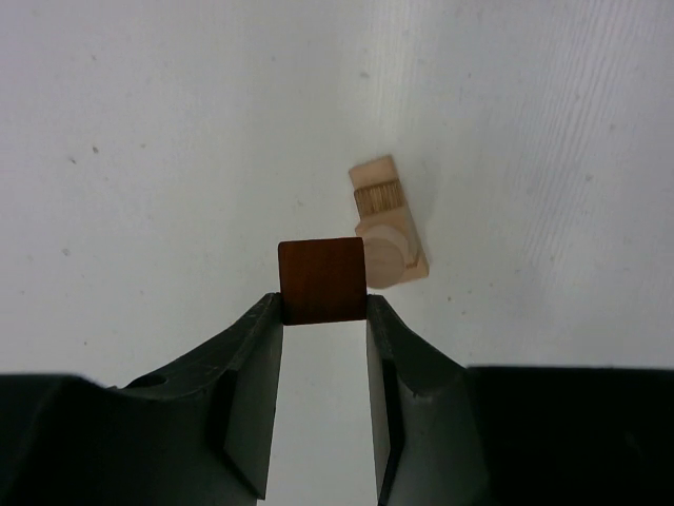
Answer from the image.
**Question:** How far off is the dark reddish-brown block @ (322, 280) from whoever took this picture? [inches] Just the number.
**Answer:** 5.8

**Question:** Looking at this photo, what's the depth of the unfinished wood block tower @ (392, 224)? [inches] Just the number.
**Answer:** 9.8

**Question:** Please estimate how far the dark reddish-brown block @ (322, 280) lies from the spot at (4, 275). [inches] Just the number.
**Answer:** 16.8

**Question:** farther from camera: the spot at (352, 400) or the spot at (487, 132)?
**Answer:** spot at (352, 400)

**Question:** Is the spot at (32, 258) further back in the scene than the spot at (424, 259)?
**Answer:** yes

